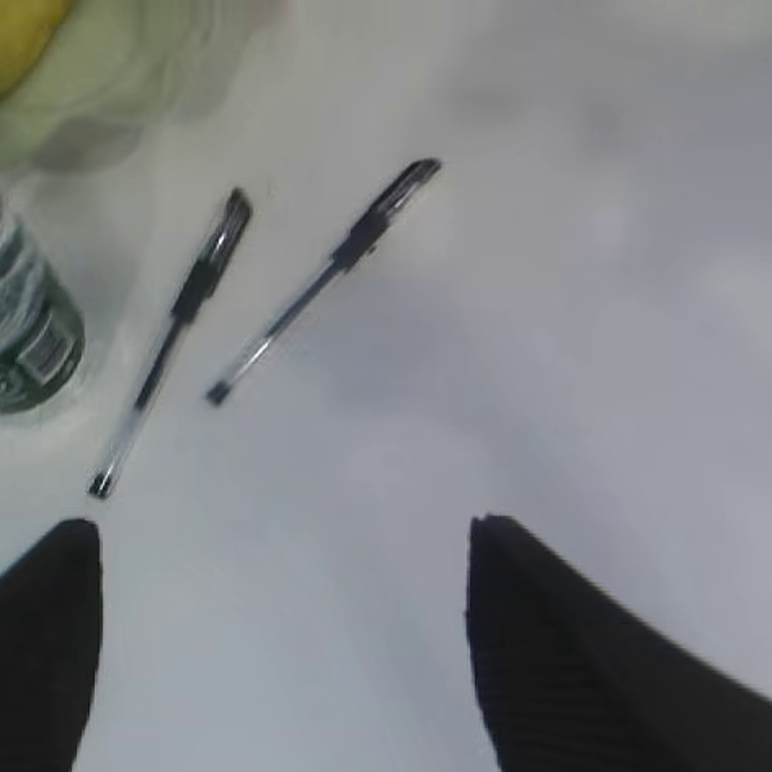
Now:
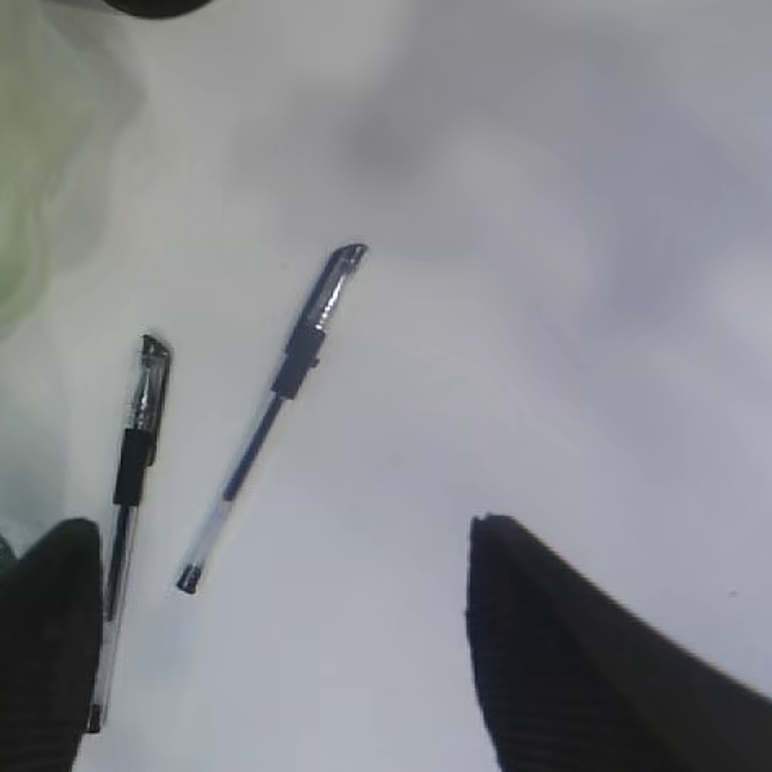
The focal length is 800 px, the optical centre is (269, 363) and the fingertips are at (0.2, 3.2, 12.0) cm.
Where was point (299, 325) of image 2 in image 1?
[368, 213]
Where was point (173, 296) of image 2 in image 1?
[267, 166]
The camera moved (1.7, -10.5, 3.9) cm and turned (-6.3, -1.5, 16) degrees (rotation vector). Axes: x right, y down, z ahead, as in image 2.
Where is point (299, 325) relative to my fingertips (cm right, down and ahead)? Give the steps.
Match in image 1: (368, 213)
Lens distortion: small
Corrected for the turn = (368, 213) rotated by (6.3, 1.5, -16) degrees = (333, 95)
Shift in y = 95 - 325 = -230 px
Pixels from centre = 95 - 363 = -268 px
Depth = (focal length * move down - pixels from centre * move ahead) / shift = (800 * (-10.5) - (-268) * 3.9) / (-230) = (-8400 - (-1045.2)) / (-230) = -7354.8 / (-230) = 32.0 cm
Right of the camera = (x - centre x) * depth / focal length = (299 - 269) * 32.0 / 800 = 1.2 cm
Down from the camera = (y - centre y) * depth / focal length = (325 - 363) * 32.0 / 800 = -1.5 cm
Offset = (right, down, depth) - fingertips = (1.2, -1.5, 32.0) - (0.2, 3.2, 12.0) = (1.0, -4.7, 20.0) cm
Would closing now pinch that exact spot? no
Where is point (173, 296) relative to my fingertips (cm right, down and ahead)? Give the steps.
Match in image 1: (267, 166)
Lens distortion: small
Corrected for the turn = (267, 166) rotated by (6.3, 1.5, -16) degrees = (219, 77)
Shift in y = 77 - 296 = -219 px
Pixels from centre = 77 - 363 = -286 px
Depth = (focal length * move down - pixels from centre * move ahead) / shift = (800 * (-10.5) - (-286) * 3.9) / (-219) = (-8400 - (-1115.4)) / (-219) = -7284.6 / (-219) = 33.3 cm
Right of the camera = (x - centre x) * depth / focal length = (173 - 269) * 33.3 / 800 = -4.0 cm
Down from the camera = (y - centre y) * depth / focal length = (296 - 363) * 33.3 / 800 = -2.8 cm
Offset = (right, down, depth) - fingertips = (-4.0, -2.8, 33.3) - (0.2, 3.2, 12.0) = (-4.2, -6.0, 21.3) cm
Would closing now pinch that exact spot? no
